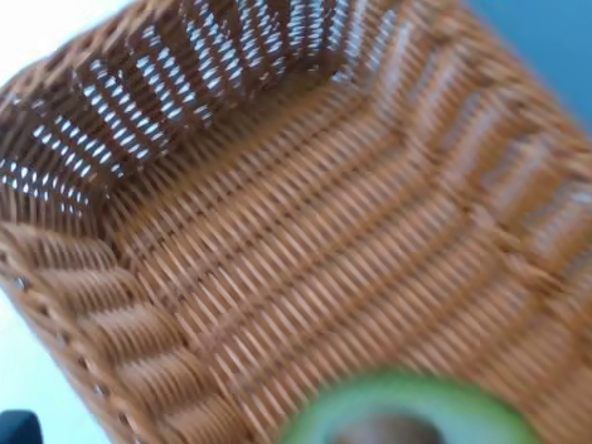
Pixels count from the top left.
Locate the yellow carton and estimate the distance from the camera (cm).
No yellow carton visible
How far off is the spot at pixel <323, 255> from whoever took this picture, in cm? Just the number.
33.1
camera to the spot at pixel <517, 86> distance pls
(in cm) Just the number.
29.5
Where in the image do you see the basket floor, and how far from the camera (in cm)?
<294, 245>, 33.2 cm
